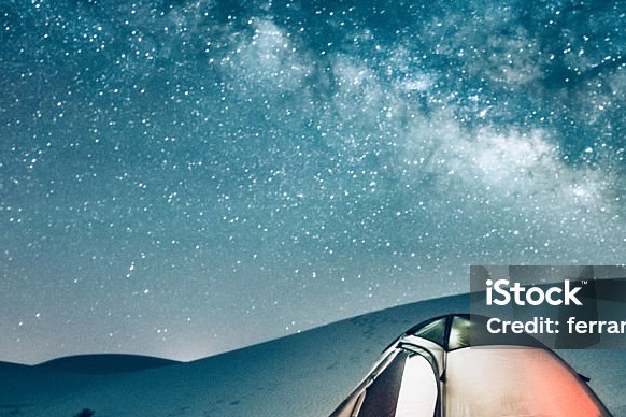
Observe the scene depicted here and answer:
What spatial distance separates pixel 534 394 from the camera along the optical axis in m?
7.30

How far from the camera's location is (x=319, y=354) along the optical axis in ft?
94.7

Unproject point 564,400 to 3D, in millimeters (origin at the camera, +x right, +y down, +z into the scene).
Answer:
(3326, 2537, 7341)

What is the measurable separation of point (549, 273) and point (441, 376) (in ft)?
60.1

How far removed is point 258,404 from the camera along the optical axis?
21.3 metres

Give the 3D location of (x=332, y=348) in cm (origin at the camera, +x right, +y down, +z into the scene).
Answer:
(113, 718, 2942)

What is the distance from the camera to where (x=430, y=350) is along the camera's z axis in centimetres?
794

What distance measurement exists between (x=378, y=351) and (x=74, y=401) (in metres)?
13.6

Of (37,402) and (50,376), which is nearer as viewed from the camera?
(37,402)

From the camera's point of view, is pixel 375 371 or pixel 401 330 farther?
pixel 401 330

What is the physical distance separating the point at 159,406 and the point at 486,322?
17924 mm

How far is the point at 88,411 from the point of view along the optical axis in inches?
859

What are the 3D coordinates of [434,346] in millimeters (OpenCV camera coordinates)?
(1731, 1954, 7992)

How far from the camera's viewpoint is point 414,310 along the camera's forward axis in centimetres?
3513

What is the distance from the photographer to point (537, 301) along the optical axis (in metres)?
31.2

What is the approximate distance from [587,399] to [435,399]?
2175 mm

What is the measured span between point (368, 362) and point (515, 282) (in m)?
14.4

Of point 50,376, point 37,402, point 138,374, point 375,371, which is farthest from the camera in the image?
point 50,376

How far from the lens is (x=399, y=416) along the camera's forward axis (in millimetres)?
8735

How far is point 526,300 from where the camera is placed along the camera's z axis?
30.9 m

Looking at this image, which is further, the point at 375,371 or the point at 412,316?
the point at 412,316

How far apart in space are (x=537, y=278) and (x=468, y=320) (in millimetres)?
33467

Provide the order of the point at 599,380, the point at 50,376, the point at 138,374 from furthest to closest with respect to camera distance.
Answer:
the point at 50,376 → the point at 138,374 → the point at 599,380
